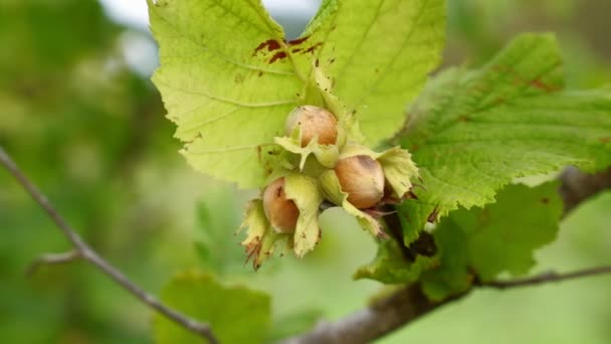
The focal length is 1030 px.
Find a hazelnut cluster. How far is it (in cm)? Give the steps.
Position in the image: (321, 182)
Endpoints: (242, 242), (399, 148)
Apparent size = sqrt((399 - 242)^2 + (242 - 148)^2) = 183 px
Actual size ≈ 5.5 cm
Depth = focal length * actual size / apparent size = 1030 * 5.5 / 183 = 31.0 cm
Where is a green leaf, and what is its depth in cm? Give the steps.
Position in the image: (494, 237)
Endpoints: (424, 284), (558, 196)
Apparent size = sqrt((558 - 424)^2 + (284 - 196)^2) = 160 px
Actual size ≈ 5.8 cm
Depth = focal length * actual size / apparent size = 1030 * 5.8 / 160 = 37.3 cm
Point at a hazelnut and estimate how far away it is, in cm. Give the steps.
Position in the image: (279, 207)
Endpoints: (271, 182), (287, 232)
Apparent size = sqrt((287 - 271)^2 + (232 - 182)^2) = 52 px
Actual size ≈ 1.6 cm
Depth = focal length * actual size / apparent size = 1030 * 1.6 / 52 = 31.7 cm
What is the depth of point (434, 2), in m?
0.334
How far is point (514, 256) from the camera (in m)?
0.386
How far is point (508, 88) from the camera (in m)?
0.376
